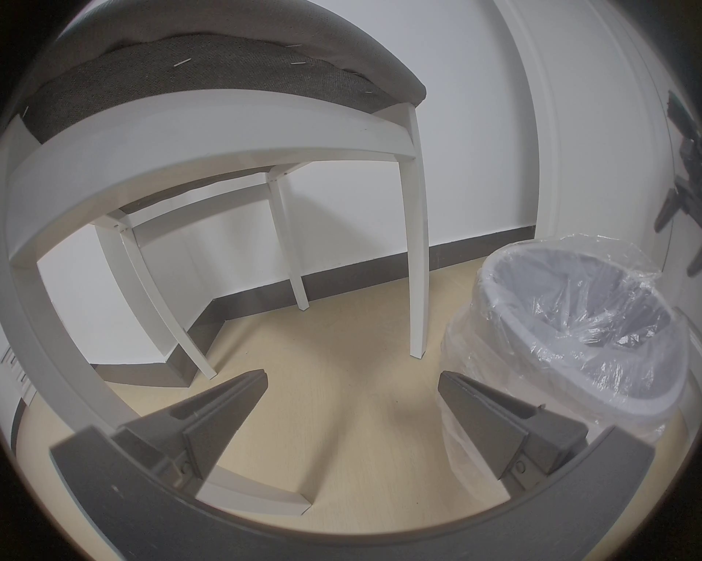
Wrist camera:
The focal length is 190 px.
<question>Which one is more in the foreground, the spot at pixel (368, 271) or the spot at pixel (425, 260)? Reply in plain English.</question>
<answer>For the spot at pixel (368, 271) versus the spot at pixel (425, 260), closer to the camera is the spot at pixel (425, 260).</answer>
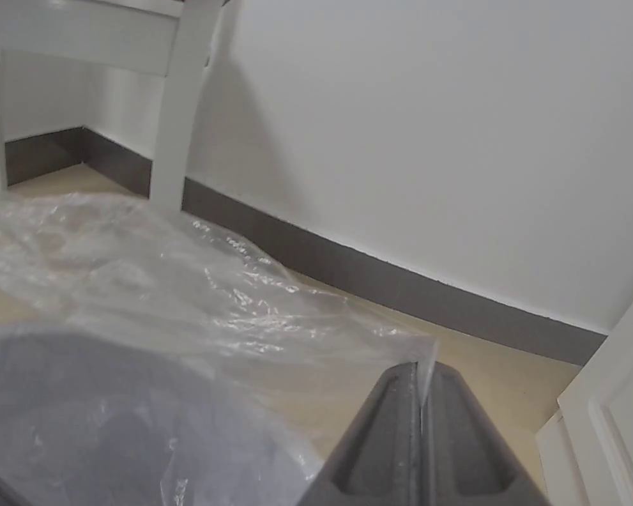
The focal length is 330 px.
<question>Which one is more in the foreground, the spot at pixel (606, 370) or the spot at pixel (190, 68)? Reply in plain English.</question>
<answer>For the spot at pixel (606, 370) versus the spot at pixel (190, 68), closer to the camera is the spot at pixel (190, 68).</answer>
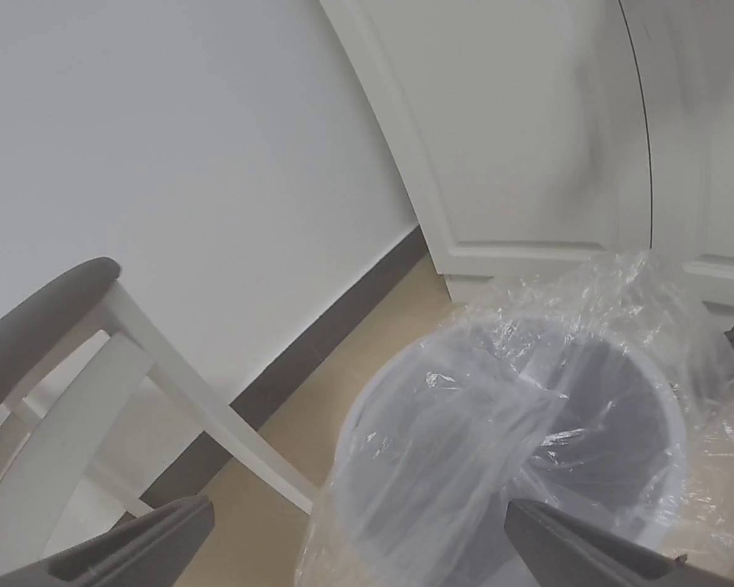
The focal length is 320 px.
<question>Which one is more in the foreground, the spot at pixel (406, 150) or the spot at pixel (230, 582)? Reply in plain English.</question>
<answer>For the spot at pixel (406, 150) versus the spot at pixel (230, 582), closer to the camera is the spot at pixel (230, 582).</answer>
